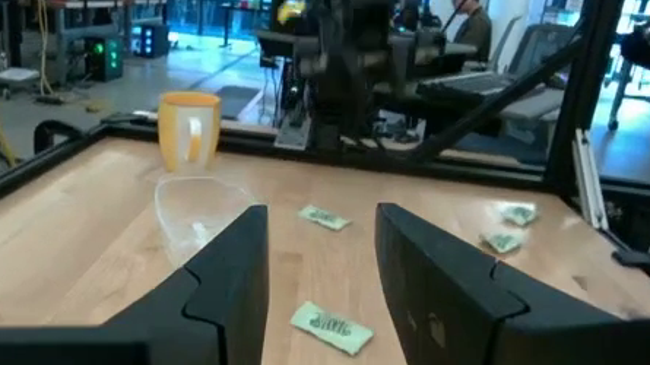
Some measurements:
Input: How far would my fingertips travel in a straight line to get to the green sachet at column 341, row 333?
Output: roughly 29.3 centimeters
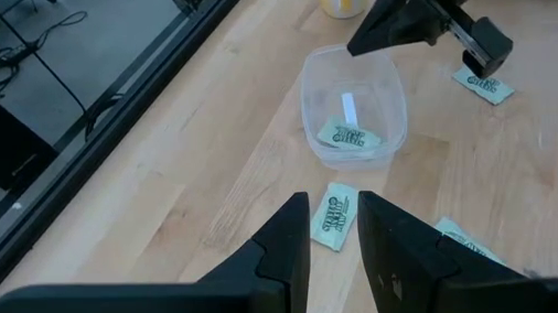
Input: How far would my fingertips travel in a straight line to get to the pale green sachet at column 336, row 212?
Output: roughly 22.1 centimeters
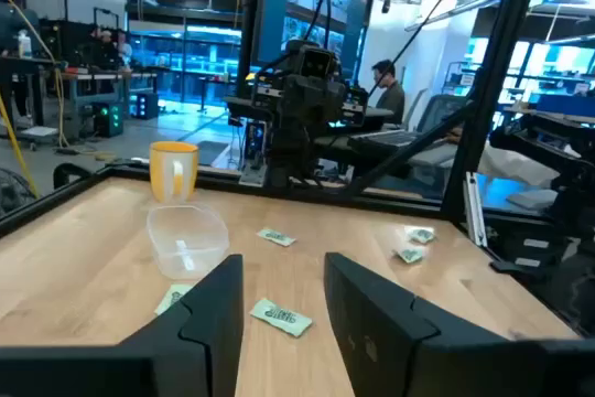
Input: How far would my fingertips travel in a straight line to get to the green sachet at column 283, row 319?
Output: roughly 28.3 centimeters
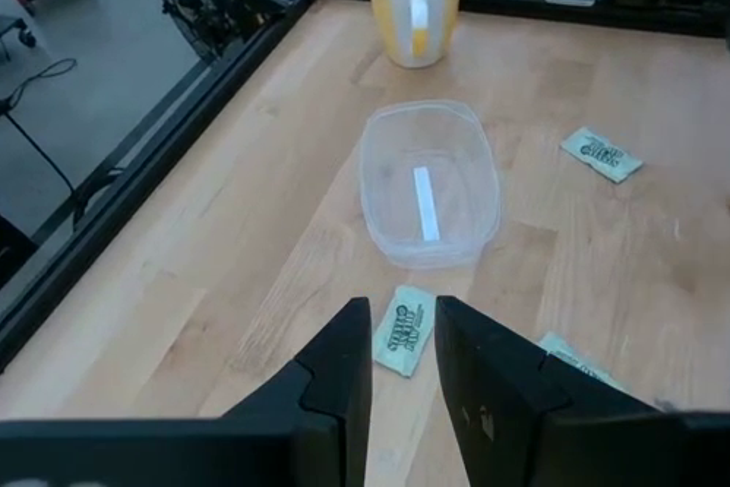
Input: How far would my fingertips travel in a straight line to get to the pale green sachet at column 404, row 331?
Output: roughly 22.0 centimeters
